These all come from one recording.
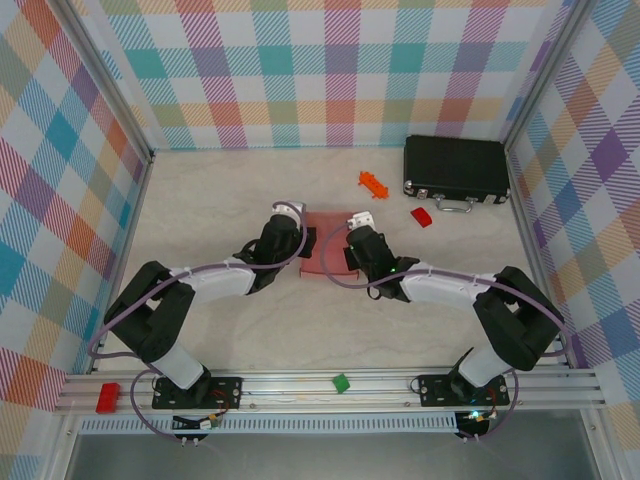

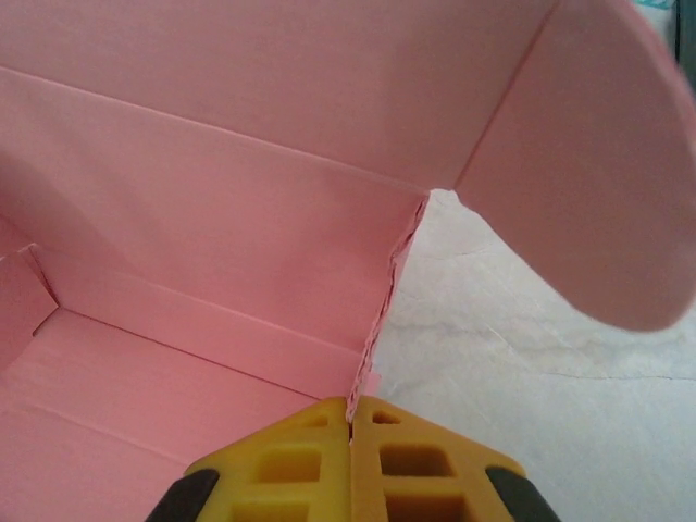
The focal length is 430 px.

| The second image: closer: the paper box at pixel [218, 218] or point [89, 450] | The paper box at pixel [218, 218] |
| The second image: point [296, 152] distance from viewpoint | 0.090 m |
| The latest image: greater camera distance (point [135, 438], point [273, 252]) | Point [135, 438] |
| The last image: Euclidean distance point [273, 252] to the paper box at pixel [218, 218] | 0.018 m |
